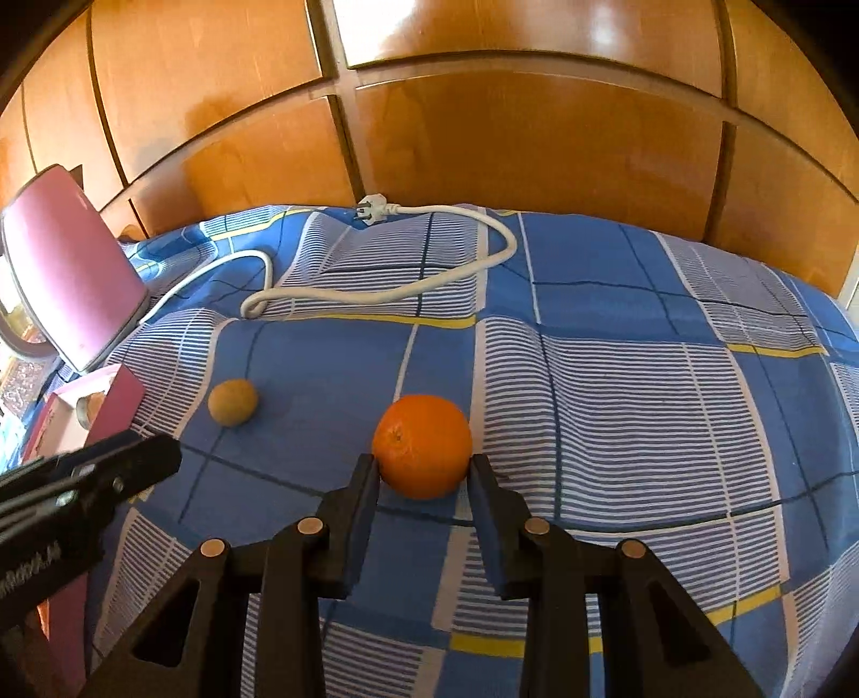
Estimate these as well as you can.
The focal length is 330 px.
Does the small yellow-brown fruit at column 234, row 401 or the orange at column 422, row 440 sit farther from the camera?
The small yellow-brown fruit, it's more distant.
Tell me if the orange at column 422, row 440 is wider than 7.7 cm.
no
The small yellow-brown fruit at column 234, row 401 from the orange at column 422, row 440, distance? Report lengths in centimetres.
Straight line: 11 cm.
